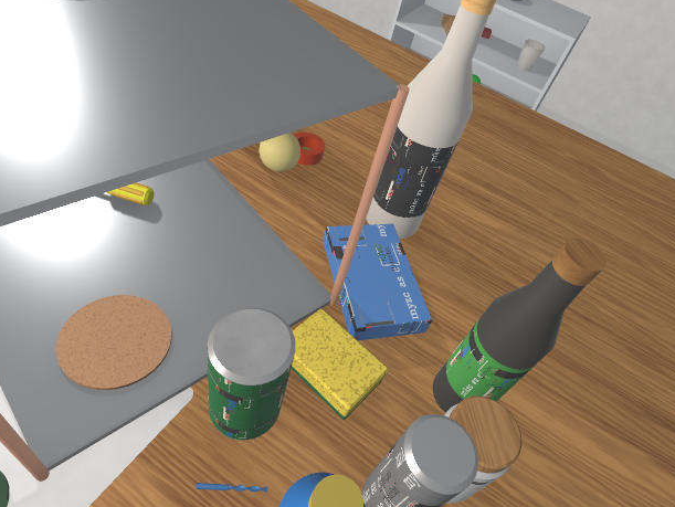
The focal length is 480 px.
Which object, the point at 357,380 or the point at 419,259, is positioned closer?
the point at 357,380

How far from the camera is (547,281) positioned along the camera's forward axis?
351 millimetres

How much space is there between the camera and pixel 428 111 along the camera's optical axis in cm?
49.6

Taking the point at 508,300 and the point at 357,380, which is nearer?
the point at 508,300

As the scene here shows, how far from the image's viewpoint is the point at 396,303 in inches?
20.97

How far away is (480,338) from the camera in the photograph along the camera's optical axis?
0.41m

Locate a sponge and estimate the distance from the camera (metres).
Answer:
[335,363], 0.471 metres

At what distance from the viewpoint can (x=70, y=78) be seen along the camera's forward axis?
279 mm

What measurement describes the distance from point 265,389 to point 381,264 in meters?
0.25

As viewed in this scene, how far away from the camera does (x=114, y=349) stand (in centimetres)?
45.5

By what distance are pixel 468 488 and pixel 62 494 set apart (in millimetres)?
324

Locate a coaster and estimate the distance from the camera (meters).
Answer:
(114, 342), 0.459 meters

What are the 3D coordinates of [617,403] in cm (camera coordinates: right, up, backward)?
(31.3, -16.8, -53.7)

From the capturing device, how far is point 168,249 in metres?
0.55

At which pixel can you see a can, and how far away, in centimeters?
[422, 469], 31.5 centimeters

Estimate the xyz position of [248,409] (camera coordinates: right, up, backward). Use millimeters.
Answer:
(-70, -122, -379)

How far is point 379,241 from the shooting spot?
0.59 meters

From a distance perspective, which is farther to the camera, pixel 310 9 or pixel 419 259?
pixel 310 9

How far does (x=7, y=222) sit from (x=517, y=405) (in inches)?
18.98

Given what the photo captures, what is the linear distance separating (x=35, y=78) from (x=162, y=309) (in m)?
0.27
